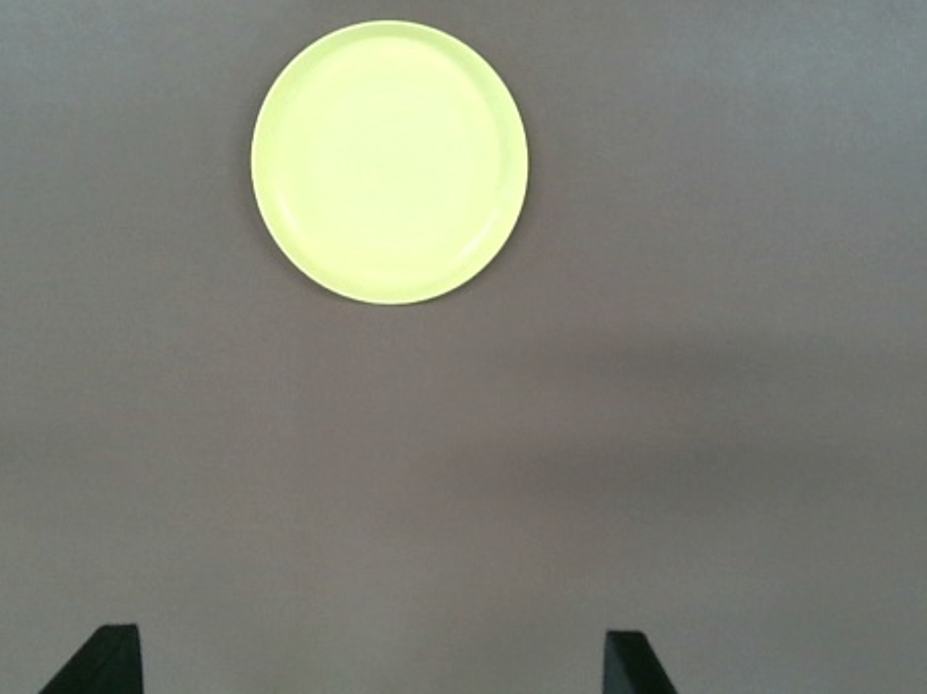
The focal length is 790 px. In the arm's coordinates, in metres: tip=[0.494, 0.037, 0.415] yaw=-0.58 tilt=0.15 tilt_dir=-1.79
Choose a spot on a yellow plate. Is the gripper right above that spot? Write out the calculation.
Yellow plate: pixel (390, 143)
Where the gripper would land: (380, 303)
Offset right in the image: about 0.009 m
Offset up in the image: about 0.110 m
Image right, in the arm's axes = (cos(yaw), sin(yaw)) = (cos(-0.58), sin(-0.58)) = (0.836, -0.548)
Image up, in the arm's axes = (-sin(yaw), cos(yaw)) = (0.548, 0.836)
Move = offset right * image right + offset up * image up = 0.009 * (0.836, -0.548) + 0.110 * (0.548, 0.836) = (0.068, 0.087) m
Target = tip + move = (0.494, 0.037) + (0.068, 0.087) = (0.562, 0.124) m
Length of the move = sqrt(0.068^2 + 0.087^2) = 0.110 m
Lined up (within 0.02 m)? 0.110 >= 0.02, so no
